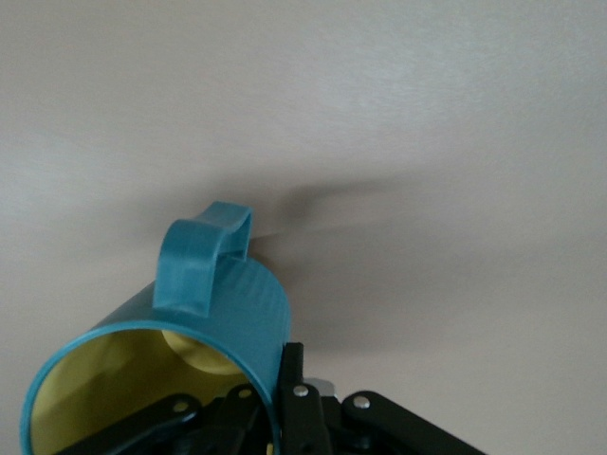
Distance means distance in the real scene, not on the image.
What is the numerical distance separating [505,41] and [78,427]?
0.846ft

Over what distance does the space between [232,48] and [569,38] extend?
169mm

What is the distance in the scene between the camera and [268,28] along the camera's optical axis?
18.7 centimetres

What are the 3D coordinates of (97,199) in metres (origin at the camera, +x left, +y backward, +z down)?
(0.122, -0.214, -0.017)

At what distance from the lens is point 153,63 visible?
0.638 feet

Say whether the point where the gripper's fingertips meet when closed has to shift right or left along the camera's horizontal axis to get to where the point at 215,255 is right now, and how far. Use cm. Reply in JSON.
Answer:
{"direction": "left", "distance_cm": 1.8}

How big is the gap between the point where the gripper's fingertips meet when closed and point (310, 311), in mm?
60

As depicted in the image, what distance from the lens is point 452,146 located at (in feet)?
0.639

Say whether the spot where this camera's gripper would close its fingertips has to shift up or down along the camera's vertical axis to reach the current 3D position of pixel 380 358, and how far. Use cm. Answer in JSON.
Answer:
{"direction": "down", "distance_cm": 2.0}

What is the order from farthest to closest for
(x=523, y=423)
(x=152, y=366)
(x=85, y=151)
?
(x=523, y=423) → (x=85, y=151) → (x=152, y=366)

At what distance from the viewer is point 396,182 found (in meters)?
0.201

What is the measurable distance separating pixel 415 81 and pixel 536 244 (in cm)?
11.2

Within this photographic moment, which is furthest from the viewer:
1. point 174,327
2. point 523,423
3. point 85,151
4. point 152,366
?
point 523,423

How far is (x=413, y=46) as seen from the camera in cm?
18.5

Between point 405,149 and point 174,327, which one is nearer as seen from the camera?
point 174,327

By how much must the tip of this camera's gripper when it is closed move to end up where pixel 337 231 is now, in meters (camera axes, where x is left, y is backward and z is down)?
(-0.029, -0.045, -0.058)

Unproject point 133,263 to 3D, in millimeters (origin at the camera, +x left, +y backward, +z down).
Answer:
(104, -221, 21)

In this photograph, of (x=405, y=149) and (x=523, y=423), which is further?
(x=523, y=423)

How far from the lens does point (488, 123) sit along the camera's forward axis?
19.1 cm

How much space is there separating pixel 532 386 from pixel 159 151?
0.263 meters

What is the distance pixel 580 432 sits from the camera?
228 mm

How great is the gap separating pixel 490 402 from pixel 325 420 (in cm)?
17.0

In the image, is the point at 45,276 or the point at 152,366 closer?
the point at 152,366

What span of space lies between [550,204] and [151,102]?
0.738 feet

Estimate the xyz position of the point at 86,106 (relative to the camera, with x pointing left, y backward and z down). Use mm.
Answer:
(122, -202, -68)

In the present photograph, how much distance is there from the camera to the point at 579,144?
191mm

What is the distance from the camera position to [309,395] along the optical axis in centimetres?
11.4
